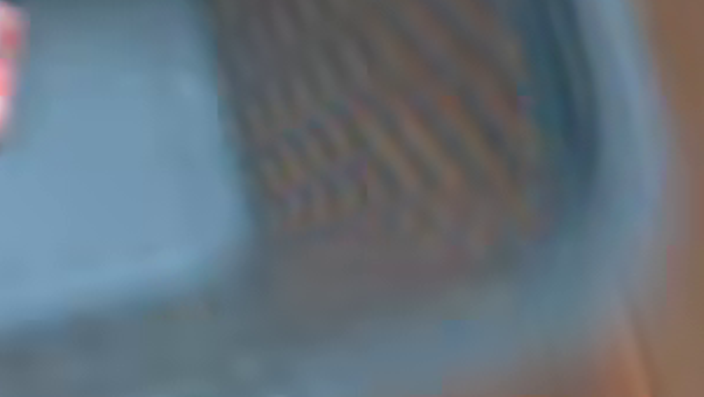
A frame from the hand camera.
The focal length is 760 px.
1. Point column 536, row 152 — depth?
Estimated at 11.0 in.
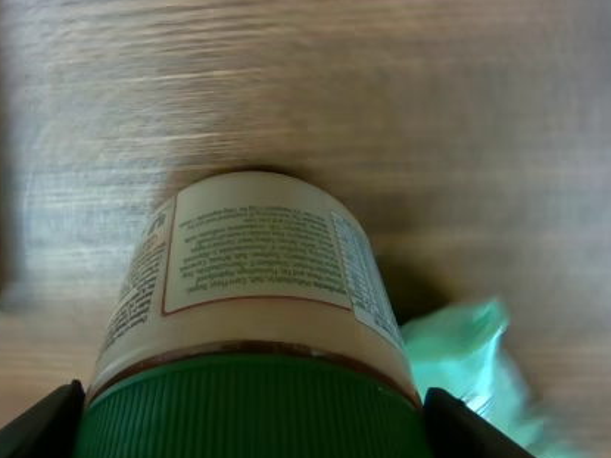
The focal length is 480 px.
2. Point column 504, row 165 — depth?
Estimated at 4.8 in.
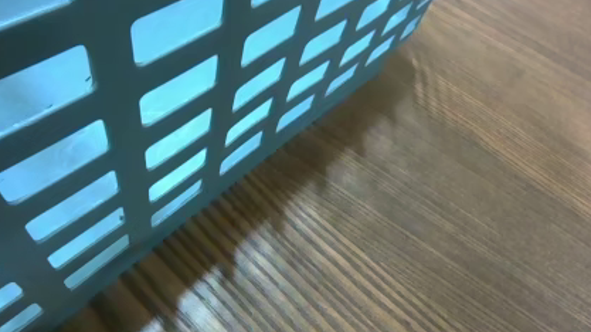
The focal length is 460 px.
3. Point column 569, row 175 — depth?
Estimated at 11.8 in.
